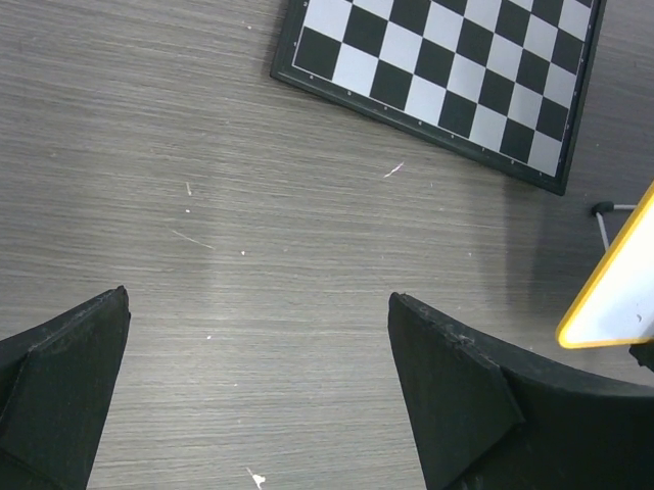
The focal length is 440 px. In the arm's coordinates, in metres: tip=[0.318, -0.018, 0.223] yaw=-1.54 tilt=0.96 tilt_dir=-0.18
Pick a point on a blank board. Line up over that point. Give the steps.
Blank board: at (636, 303)
Going straight down, the gripper lands at: (184, 285)
Offset right in the picture ~ 0.384 m
Offset up in the picture ~ -0.016 m
Picture right, in the arm's axes = (cos(yaw), sin(yaw)) = (cos(-1.54), sin(-1.54)) = (0.031, -1.000)
Picture up, in the arm's axes = (-sin(yaw), cos(yaw)) = (1.000, 0.031)
Move = offset right * picture right + offset up * picture up = 0.384 * (0.031, -1.000) + (-0.016) * (1.000, 0.031) = (-0.004, -0.384) m
New position = tip + move = (0.318, -0.018) + (-0.004, -0.384) = (0.314, -0.402) m
Length of the move = sqrt((-0.004)**2 + (-0.384)**2) = 0.384 m
Lined up before the move (within 0.02 m)? 0.384 >= 0.02, so no
